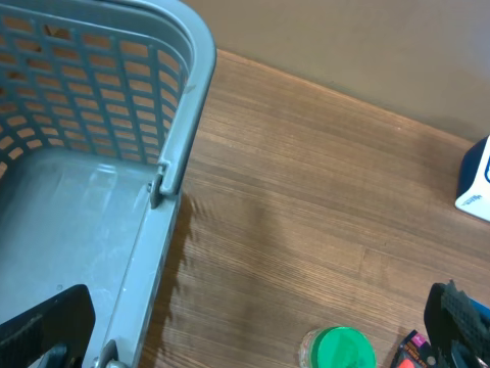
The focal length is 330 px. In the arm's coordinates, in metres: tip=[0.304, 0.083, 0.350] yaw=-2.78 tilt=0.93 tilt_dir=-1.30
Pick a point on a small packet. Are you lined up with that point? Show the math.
Small packet: at (413, 351)
Spot straight below the gripper: (222, 339)
Offset right in the picture ≈ 0.249 m
Offset up in the picture ≈ -0.012 m
Picture right, in the arm's axes = (cos(yaw), sin(yaw)) = (cos(-2.78), sin(-2.78)) = (-0.935, -0.354)
Picture up, in the arm's axes = (-sin(yaw), cos(yaw)) = (0.354, -0.935)
Move = offset right × picture right + offset up × picture up = 0.249 × (-0.935, -0.354) + (-0.012) × (0.354, -0.935) = (-0.237, -0.077) m
Target = tip + move = (0.304, 0.083) + (-0.237, -0.077) = (0.067, 0.006) m
Length of the move = √((-0.237)² + (-0.077)²) = 0.249 m
Lined up (within 0.02 m)? 0.249 ≥ 0.02, so no
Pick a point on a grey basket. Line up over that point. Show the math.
Grey basket: at (72, 77)
Spot straight below the gripper: (222, 339)
Offset right in the picture ≈ -0.171 m
Offset up in the picture ≈ 0.232 m
Picture right, in the arm's axes = (cos(yaw), sin(yaw)) = (cos(-2.78), sin(-2.78)) = (-0.935, -0.354)
Picture up, in the arm's axes = (-sin(yaw), cos(yaw)) = (0.354, -0.935)
Move = offset right × picture right + offset up × picture up = -0.171 × (-0.935, -0.354) + 0.232 × (0.354, -0.935) = (0.242, -0.156) m
Target = tip + move = (0.304, 0.083) + (0.242, -0.156) = (0.546, -0.073) m
Length of the move = √(0.242² + (-0.156)²) = 0.288 m
Lined up already (within 0.02 m)? 0.288 ≥ 0.02, so no
